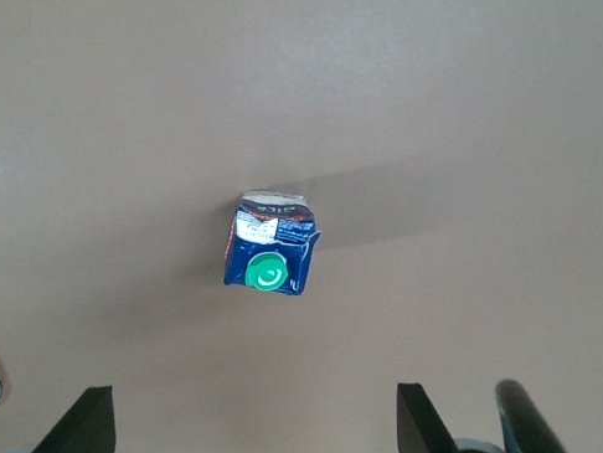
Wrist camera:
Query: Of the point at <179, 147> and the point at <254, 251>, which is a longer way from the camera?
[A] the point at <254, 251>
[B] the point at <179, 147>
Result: B
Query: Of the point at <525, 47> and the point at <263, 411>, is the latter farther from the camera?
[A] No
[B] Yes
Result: B
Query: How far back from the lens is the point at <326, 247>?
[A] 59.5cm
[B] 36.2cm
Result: A
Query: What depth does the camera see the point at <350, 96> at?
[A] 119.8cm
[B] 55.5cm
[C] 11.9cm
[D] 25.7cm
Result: B
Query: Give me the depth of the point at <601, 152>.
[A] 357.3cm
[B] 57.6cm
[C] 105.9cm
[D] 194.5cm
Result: B
